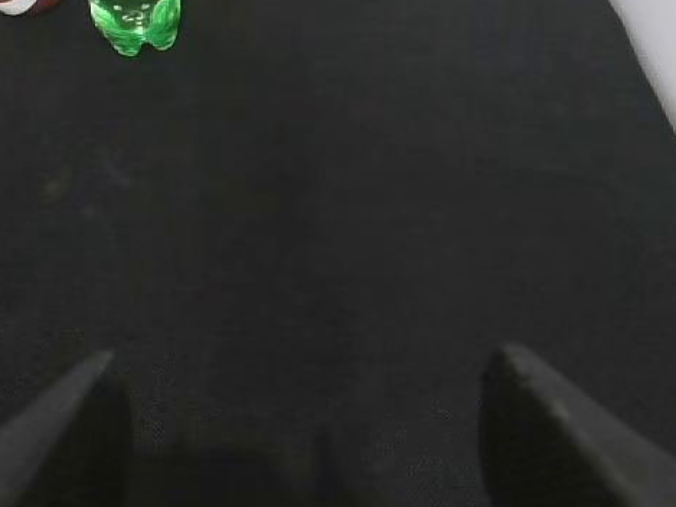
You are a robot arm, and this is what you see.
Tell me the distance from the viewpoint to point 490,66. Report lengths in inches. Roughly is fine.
18 in
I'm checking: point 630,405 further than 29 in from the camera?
nope
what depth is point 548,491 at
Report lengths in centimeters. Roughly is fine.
9 cm
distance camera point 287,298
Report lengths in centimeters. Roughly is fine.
35 cm
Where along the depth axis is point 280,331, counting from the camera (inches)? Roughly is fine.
13 in
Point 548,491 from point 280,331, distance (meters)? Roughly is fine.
0.25 m
